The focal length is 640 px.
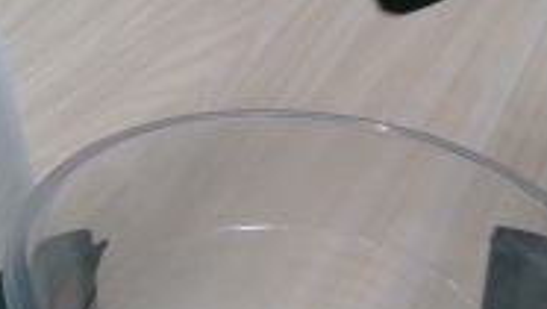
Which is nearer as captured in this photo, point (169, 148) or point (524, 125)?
point (169, 148)

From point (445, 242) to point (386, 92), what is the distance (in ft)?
0.620

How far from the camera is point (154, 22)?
1.129 feet

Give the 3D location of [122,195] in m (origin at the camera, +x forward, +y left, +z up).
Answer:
(0.113, 0.027, -0.007)

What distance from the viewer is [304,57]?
32.9 centimetres

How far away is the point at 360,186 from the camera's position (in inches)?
5.47

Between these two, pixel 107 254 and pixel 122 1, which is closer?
pixel 107 254

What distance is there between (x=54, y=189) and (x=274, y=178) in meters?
0.059

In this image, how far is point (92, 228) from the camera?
10.5 cm

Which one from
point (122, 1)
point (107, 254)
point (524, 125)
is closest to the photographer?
point (107, 254)

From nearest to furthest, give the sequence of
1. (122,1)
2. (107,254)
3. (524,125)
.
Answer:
(107,254) → (524,125) → (122,1)

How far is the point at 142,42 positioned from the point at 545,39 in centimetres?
21.4

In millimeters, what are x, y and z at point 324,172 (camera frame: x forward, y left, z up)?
(139, -11, -4)

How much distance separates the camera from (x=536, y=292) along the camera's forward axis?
0.095 metres

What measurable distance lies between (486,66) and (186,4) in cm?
16.1

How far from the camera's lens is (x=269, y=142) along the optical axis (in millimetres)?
134

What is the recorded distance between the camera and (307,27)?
35.1 cm

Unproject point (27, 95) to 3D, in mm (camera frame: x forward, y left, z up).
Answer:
(287, 111, 26)

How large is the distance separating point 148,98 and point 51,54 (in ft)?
0.197

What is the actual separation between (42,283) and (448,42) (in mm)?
305

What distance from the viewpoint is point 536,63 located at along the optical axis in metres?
0.343

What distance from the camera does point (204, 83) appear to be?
0.304 m
